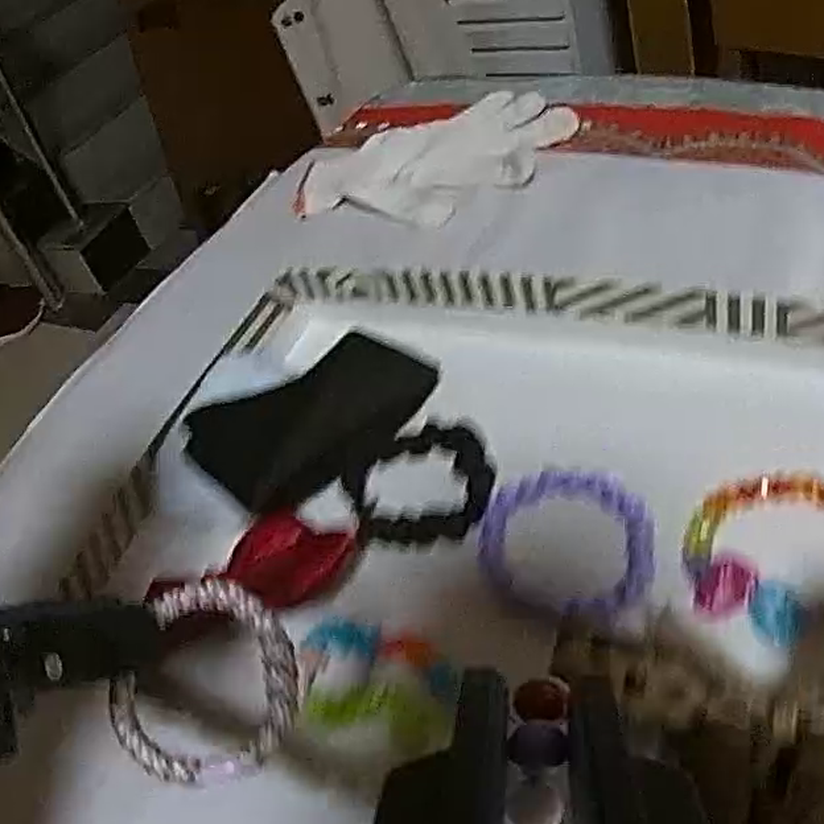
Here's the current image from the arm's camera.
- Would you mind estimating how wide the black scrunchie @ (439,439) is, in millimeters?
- Looks like 59 millimeters.
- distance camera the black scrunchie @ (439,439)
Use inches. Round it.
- 14 inches.
